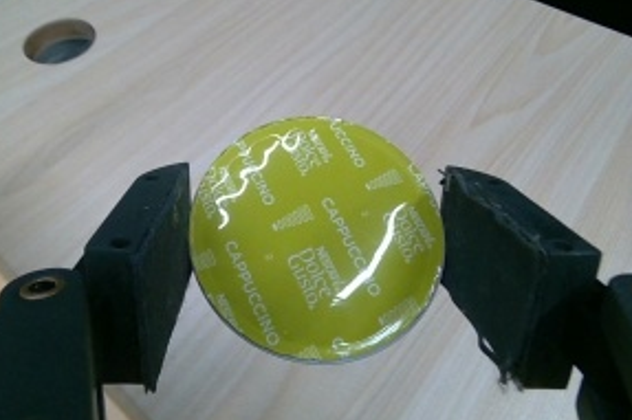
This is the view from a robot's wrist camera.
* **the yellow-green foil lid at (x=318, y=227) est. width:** 5 cm
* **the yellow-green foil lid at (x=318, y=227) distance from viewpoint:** 9 cm
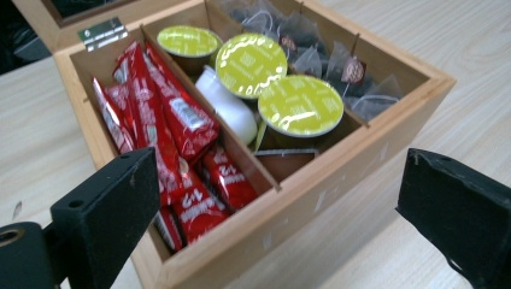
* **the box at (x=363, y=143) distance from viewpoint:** 16 cm
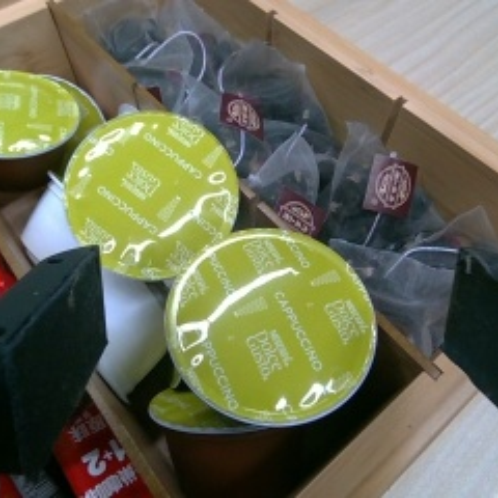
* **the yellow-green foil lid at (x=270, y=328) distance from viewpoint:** 11 cm
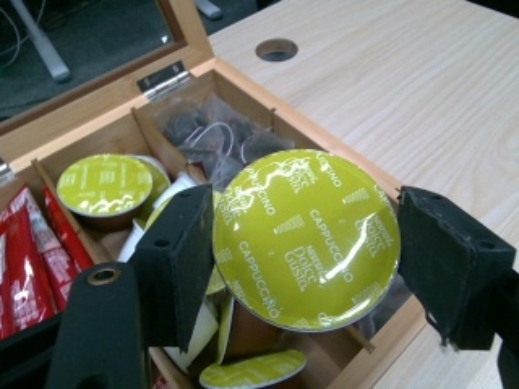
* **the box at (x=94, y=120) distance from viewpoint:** 24 cm
